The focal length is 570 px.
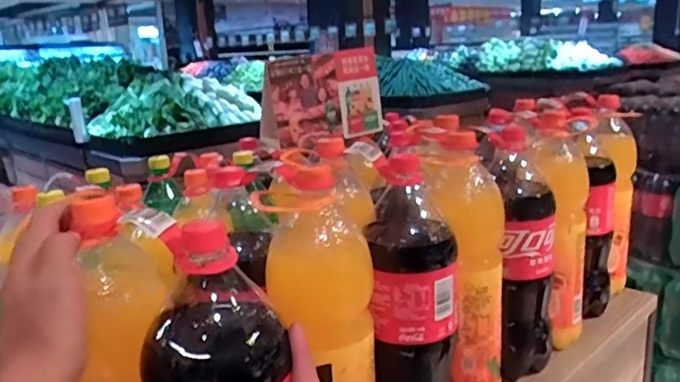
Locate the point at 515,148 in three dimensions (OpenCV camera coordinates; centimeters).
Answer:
(22.8, -5.5, 74.2)

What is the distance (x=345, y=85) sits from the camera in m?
0.995

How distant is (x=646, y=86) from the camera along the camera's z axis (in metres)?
2.235

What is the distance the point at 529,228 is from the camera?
69.9 cm

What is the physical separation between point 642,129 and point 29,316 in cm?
188.7

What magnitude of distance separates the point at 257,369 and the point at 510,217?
41.9 cm

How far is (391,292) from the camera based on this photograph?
0.563 meters

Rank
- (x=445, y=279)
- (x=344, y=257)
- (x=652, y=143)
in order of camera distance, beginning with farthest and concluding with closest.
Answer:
(x=652, y=143), (x=445, y=279), (x=344, y=257)

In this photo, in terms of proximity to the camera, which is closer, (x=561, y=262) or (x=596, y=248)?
(x=561, y=262)

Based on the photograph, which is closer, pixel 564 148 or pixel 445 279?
pixel 445 279

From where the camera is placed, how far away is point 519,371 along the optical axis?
76.5 centimetres

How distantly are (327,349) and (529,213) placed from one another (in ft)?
1.163

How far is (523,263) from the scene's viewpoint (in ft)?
2.313

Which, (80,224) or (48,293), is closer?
(48,293)

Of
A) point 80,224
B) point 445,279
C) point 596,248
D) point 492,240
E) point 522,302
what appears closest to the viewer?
point 80,224

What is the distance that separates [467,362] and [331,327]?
242mm

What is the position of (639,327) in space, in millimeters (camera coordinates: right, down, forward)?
(484, 221, 924)

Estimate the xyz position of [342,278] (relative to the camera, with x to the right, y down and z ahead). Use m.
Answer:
(0.002, 0.076, 0.494)

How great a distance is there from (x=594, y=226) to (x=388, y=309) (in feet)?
1.511

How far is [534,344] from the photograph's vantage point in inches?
30.85

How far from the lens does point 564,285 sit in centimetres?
80.3

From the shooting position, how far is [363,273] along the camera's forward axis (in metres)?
0.514

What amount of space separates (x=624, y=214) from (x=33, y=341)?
0.878 metres
